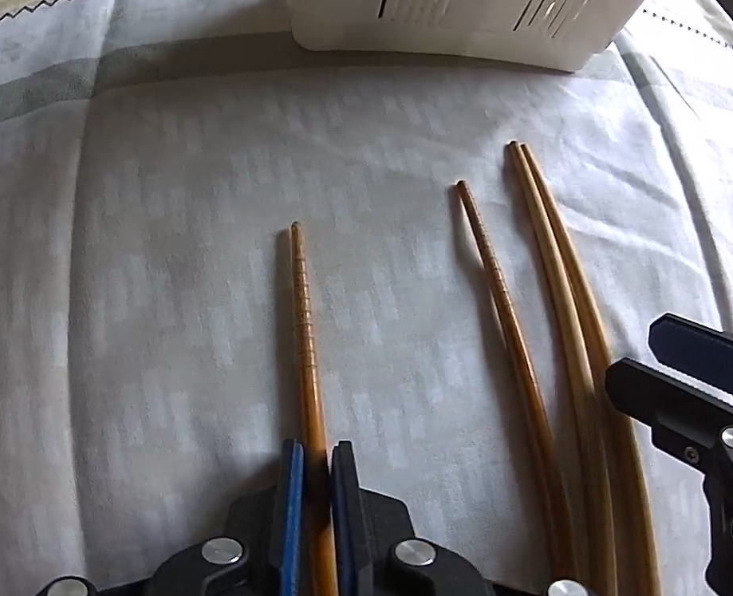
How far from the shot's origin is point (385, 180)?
15.6 centimetres

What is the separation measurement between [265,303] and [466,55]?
13.0 centimetres

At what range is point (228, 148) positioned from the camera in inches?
5.91

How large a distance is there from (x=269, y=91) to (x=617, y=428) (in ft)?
0.54

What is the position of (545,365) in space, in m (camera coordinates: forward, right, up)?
(0.147, 0.057, -0.020)

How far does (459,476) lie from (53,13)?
0.24 m

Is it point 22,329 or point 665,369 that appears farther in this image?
point 665,369

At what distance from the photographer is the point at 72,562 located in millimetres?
103

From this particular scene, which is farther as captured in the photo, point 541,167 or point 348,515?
point 541,167

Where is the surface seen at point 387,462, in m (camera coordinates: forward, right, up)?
(0.129, 0.006, -0.045)

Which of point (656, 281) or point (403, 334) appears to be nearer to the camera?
point (403, 334)

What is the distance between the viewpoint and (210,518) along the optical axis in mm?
116

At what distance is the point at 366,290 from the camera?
0.470 feet

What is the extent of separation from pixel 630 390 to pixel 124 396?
147mm

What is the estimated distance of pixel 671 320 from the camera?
14.1 cm

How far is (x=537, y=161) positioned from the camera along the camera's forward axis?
0.563 feet

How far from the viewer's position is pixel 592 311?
152 mm

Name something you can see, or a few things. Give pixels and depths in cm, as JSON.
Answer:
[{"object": "tablecloth", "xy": [39, 294], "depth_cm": 12.4}]
